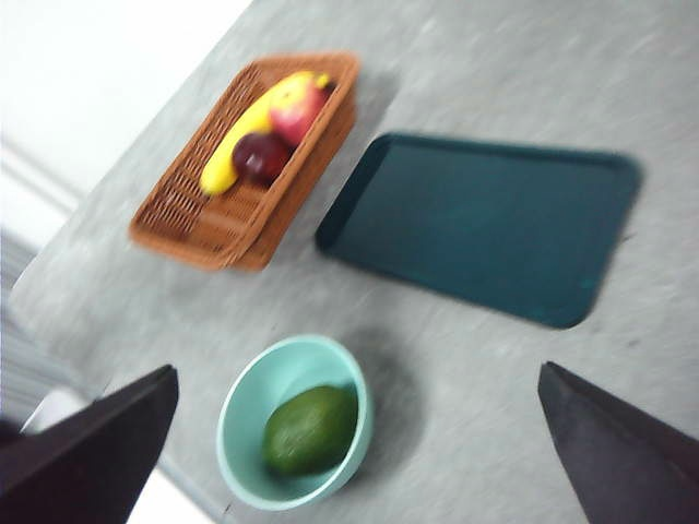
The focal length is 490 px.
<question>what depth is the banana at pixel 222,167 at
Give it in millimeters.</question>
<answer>564mm</answer>
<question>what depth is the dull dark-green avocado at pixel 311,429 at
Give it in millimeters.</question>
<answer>347mm</answer>
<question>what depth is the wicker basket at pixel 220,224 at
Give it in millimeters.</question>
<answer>572mm</answer>
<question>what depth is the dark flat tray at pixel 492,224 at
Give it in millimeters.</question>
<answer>423mm</answer>
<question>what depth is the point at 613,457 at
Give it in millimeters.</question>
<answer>91mm</answer>
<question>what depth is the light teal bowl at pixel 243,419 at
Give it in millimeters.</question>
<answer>385mm</answer>
